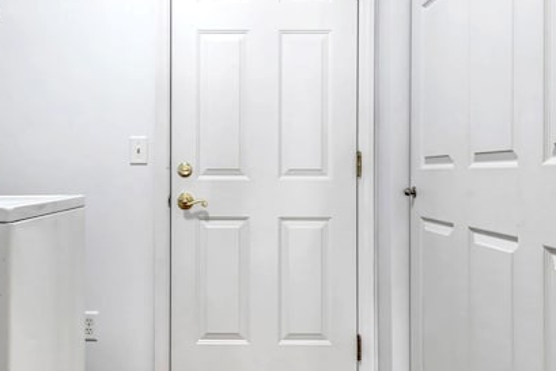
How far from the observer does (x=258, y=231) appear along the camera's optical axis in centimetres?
206

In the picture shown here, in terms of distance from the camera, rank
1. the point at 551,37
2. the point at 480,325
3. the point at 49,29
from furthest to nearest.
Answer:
the point at 49,29
the point at 480,325
the point at 551,37

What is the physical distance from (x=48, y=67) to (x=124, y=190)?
0.61 metres

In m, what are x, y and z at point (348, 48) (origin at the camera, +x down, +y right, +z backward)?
(-0.57, 0.29, -2.09)

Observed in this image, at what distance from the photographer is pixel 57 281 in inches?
52.7

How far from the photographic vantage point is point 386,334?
6.56ft

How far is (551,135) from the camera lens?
1.14 metres

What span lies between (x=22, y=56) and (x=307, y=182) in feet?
4.29

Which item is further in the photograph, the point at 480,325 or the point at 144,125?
the point at 144,125

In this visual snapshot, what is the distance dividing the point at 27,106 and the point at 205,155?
775 mm

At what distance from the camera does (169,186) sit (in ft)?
6.63

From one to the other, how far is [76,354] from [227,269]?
71 centimetres

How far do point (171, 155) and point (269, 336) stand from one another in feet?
2.80

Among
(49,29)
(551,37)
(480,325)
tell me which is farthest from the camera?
(49,29)

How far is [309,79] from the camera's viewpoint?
208 centimetres

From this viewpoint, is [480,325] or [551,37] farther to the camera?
[480,325]

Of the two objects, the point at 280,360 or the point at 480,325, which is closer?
the point at 480,325

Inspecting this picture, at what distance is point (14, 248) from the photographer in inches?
41.2

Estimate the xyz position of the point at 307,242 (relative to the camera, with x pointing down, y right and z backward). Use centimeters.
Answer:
(24, 12, -209)

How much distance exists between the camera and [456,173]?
157cm

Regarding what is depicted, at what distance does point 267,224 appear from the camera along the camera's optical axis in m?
2.07

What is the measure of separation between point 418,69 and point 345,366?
122 cm

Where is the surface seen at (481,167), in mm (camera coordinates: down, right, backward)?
(-50, 552, -1431)
